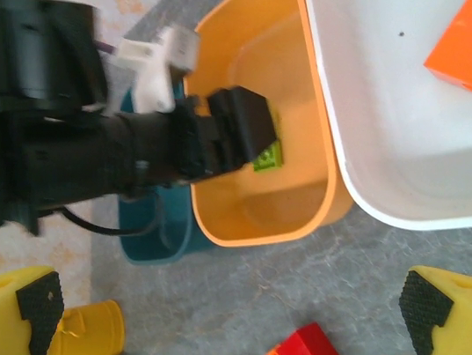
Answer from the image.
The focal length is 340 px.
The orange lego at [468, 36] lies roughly 226 mm from the fingertips.
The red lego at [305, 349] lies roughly 232 mm from the fingertips.
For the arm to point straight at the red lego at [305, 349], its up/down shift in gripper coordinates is 194 mm down.
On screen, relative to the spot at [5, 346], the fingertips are higher.
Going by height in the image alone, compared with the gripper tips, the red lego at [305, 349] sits lower.
